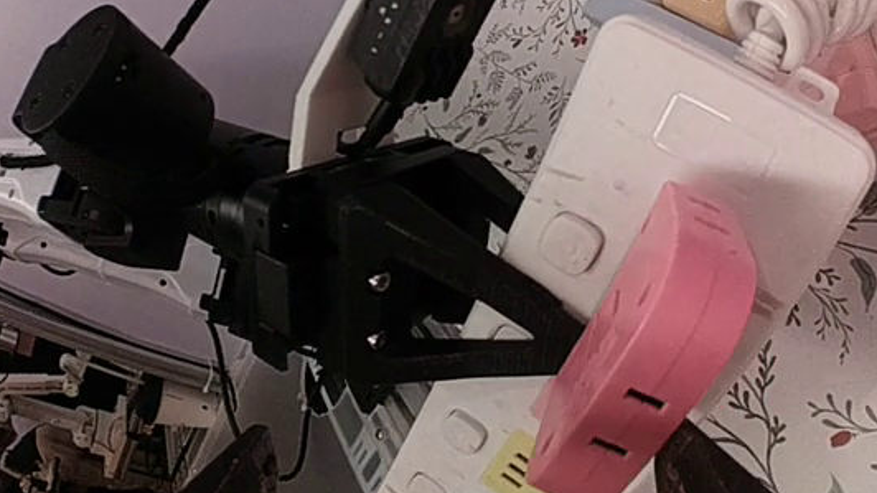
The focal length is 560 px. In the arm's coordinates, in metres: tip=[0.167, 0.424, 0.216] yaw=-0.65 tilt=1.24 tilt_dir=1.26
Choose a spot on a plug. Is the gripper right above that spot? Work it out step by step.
Plug: at (653, 350)
Where the gripper would land: (533, 463)
Gap right in the image: about 0.035 m
Gap up in the image: about 0.013 m
Image right, in the arm's axes = (cos(yaw), sin(yaw)) = (cos(-0.65), sin(-0.65)) = (0.796, -0.605)
Image up, in the arm's axes = (-sin(yaw), cos(yaw)) = (0.605, 0.796)
Move = gap right * image right + gap up * image up = 0.035 * (0.796, -0.605) + 0.013 * (0.605, 0.796) = (0.036, -0.011) m
Target = tip + move = (0.167, 0.424) + (0.036, -0.011) = (0.203, 0.413) m
Length of the move = sqrt(0.036^2 + (-0.011)^2) = 0.038 m
Lined up (within 0.02 m)? 0.038 >= 0.02, so no
